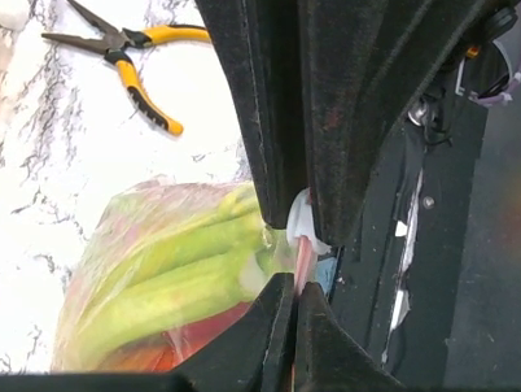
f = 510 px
Compared with the jaws, the pliers is off to the left.
The pliers is at a depth of 45.5 cm.
